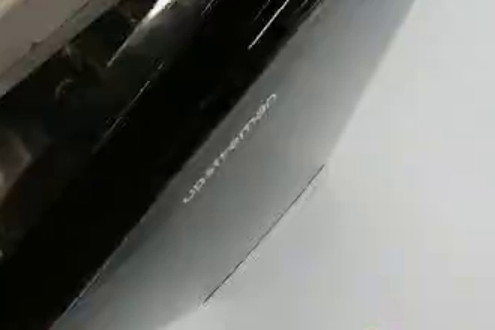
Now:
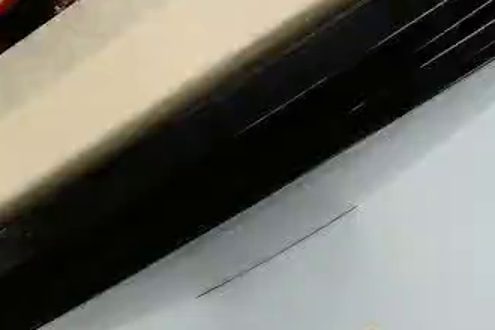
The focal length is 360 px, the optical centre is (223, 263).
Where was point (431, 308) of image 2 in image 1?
[405, 260]
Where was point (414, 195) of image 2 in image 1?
[382, 149]
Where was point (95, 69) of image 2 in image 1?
out of view
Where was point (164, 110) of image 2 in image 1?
out of view
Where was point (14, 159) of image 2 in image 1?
out of view
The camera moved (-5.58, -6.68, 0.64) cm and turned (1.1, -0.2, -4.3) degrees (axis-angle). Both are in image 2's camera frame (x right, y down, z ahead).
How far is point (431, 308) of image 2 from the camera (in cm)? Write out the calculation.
Match in image 1: (405, 260)
Lens distortion: small
With the camera's turn undone = (405, 260) rotated by (-1.1, 0.2, 4.3) degrees = (406, 281)
Disparity in y = 281 - 308 = -27 px
Pixels from centre = 281 - 263 = 18 px
Depth = (focal length * move down - pixels from centre * move ahead) / disparity = (360 * (-6.68) - 18 * 0.64) / (-27) = (-2404.8 - 11.52) / (-27) = -2416.32 / (-27) = 89.5 cm
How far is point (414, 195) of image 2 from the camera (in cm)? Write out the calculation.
Match in image 1: (382, 149)
Lens distortion: small
With the camera's turn undone = (382, 149) rotated by (-1.1, 0.2, 4.3) degrees = (390, 169)
Disparity in y = 169 - 195 = -26 px
Pixels from centre = 169 - 263 = -94 px
Depth = (focal length * move down - pixels from centre * move ahead) / disparity = (360 * (-6.68) - (-94) * 0.64) / (-26) = (-2404.8 - (-60.16)) / (-26) = -2344.64 / (-26) = 90.2 cm
